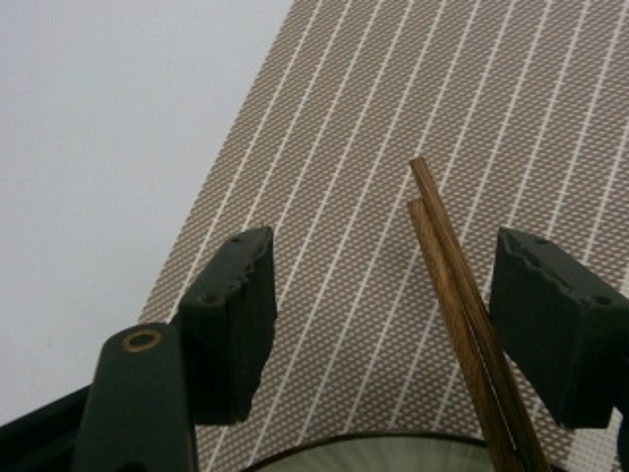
What distance separates the point at [510, 256] from the camera?
1) 6.3 inches
2) 3.4 inches
2) 3.4 inches
How far away from the viewer does the striped brown placemat located at [539, 126] sit?
1) 10.7 inches
2) 5.6 inches
2) 5.6 inches
So how far away from us is the point at [439, 61] in this picture?
1) 6.3 inches
2) 16.4 inches
3) 3.9 inches
4) 10.1 inches
1) 6.3 inches
Which of these two is further from the camera: the point at [586, 111], the point at [211, 264]?
1) the point at [586, 111]
2) the point at [211, 264]
1) the point at [586, 111]
How far off is the point at [22, 295] from whoever took this picture?
1) 3.2 inches
2) 4.9 inches
3) 11.2 inches
4) 7.4 inches
4) 7.4 inches
Please verify whether the lens is less than 17 inches from the point at [54, 179].
1) No
2) Yes
2) Yes
Range to the point at [411, 54]?
1) 6.4 inches
2) 3.5 inches
1) 6.4 inches
